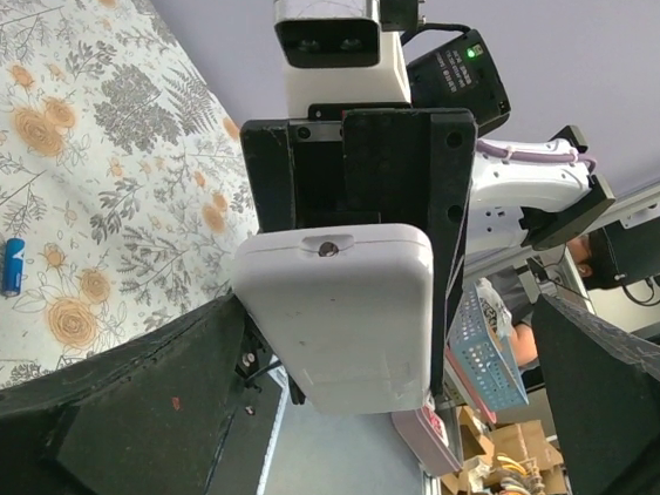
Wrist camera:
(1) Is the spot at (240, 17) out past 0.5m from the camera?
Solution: yes
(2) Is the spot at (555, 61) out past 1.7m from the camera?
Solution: no
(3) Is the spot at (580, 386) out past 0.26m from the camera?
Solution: no
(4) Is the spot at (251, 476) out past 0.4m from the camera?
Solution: yes
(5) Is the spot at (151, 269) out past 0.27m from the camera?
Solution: yes
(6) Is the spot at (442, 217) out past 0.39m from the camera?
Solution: no
